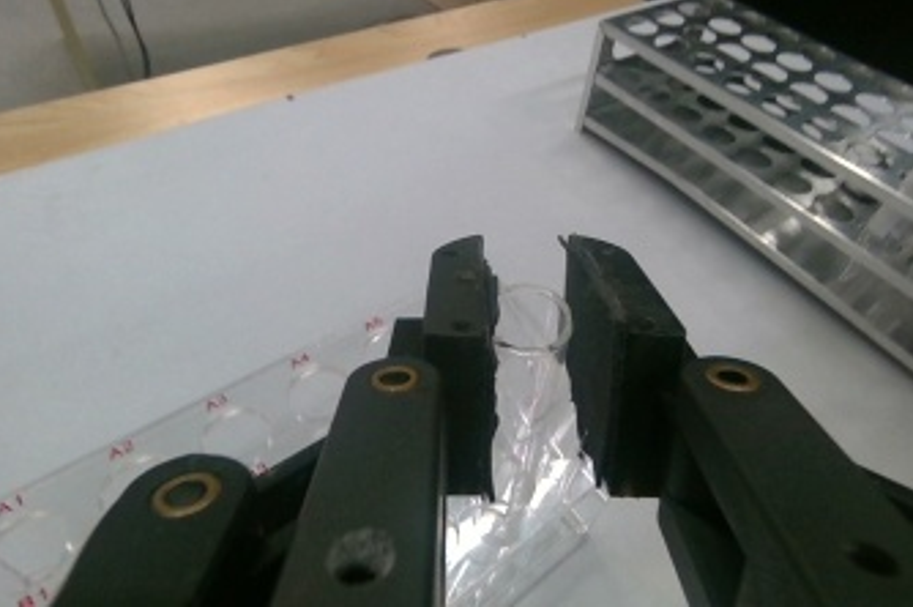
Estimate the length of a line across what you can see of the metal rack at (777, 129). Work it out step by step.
True size ~ 11.3 cm
Edge pixels: (762, 250), (892, 80)
Size in pixels = sqrt((892 - 762)**2 + (250 - 80)**2) = 214 px
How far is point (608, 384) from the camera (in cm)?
8.4
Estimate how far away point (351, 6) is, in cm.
206.3
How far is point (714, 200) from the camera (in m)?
0.318
